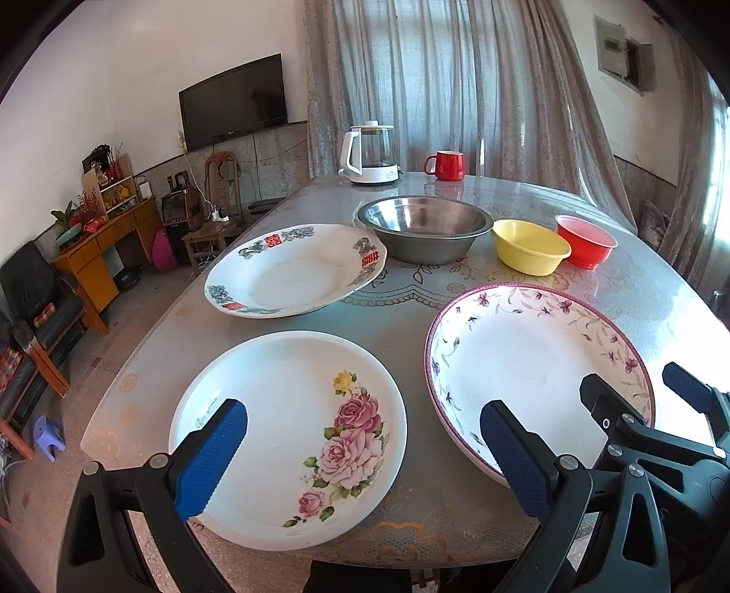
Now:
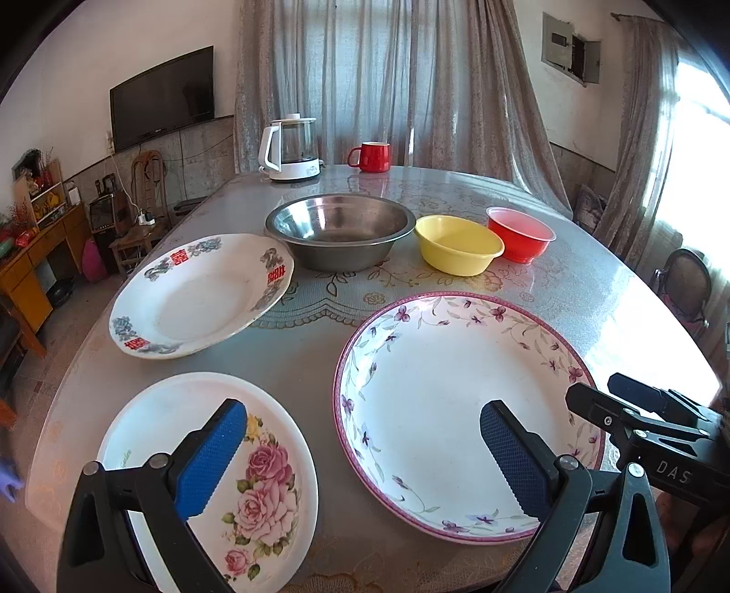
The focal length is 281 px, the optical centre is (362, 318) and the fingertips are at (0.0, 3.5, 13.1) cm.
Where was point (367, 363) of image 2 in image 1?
[452, 337]
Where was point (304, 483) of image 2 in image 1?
[393, 429]
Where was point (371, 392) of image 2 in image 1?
[454, 361]
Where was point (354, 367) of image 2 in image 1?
[441, 338]
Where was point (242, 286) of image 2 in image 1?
[335, 269]
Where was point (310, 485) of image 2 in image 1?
[398, 431]
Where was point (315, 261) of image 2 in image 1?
[404, 252]
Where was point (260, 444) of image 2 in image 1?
[351, 396]
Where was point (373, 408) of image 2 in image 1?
[456, 374]
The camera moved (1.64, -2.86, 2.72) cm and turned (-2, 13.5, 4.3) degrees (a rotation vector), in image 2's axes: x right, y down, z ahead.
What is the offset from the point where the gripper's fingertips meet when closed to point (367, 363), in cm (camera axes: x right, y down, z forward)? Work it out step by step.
In image 1: (452, 337)
Lens distortion: small
Without the rotation = (452, 337) rotated by (2, -13.5, -4.3) degrees = (384, 322)
Parallax in y = 322 - 363 = -41 px
Pixels from centre = 322 - 318 = 4 px
Depth = (focal length × move down - pixels from centre × move ahead) / parallax = (281 × (-2.86) - 4 × 2.72) / (-41) = (-803.66 - 10.88) / (-41) = -814.54 / (-41) = 19.9 cm
Right of the camera = (x - centre x) × depth / focal length = (367 - 362) × 19.9 / 281 = 0.4 cm
Down from the camera = (y - centre y) × depth / focal length = (363 - 318) × 19.9 / 281 = 3.2 cm
From the fingertips = (right, down, depth) - fingertips = (0.4, 3.2, 19.9) - (0.0, 3.5, 13.1) = (0.4, -0.3, 6.8) cm
Between the fingers? no
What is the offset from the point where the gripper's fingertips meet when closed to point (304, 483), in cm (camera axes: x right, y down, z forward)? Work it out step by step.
In image 1: (393, 429)
Lens distortion: too large to triangulate
Estimated depth ≈ 12.0 cm
Right of the camera ≈ -2.9 cm
Down from the camera ≈ 8.2 cm
From the fingertips = (right, down, depth) - fingertips = (-2.9, 8.2, 12.0) - (0.0, 3.5, 13.1) = (-2.9, 4.7, -1.1) cm
Between the fingers? no
